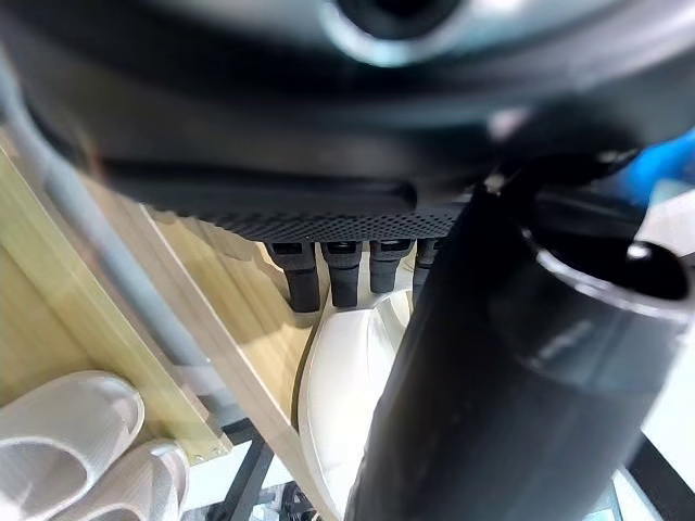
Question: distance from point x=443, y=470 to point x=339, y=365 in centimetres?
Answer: 9

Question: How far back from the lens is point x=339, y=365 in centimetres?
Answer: 15

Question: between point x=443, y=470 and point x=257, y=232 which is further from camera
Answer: point x=257, y=232

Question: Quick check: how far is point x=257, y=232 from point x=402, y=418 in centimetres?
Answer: 6

